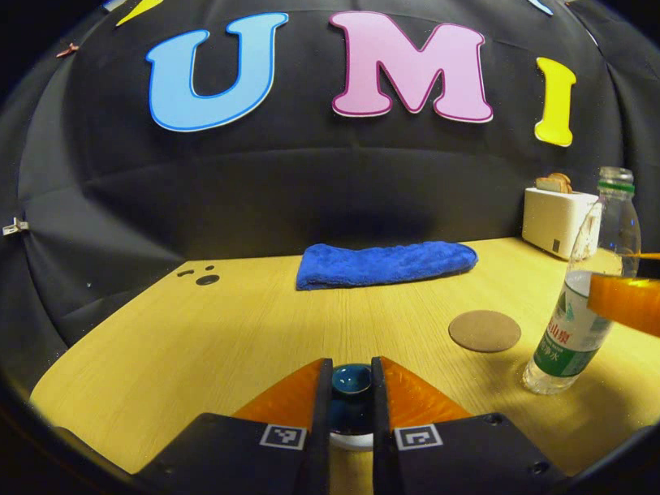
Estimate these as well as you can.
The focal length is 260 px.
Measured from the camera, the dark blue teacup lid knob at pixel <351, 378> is 120 millimetres away.
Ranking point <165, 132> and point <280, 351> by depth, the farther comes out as point <165, 132>.
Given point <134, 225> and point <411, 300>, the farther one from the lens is point <134, 225>.
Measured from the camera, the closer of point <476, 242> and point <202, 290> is point <202, 290>.
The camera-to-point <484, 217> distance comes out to 537 millimetres.
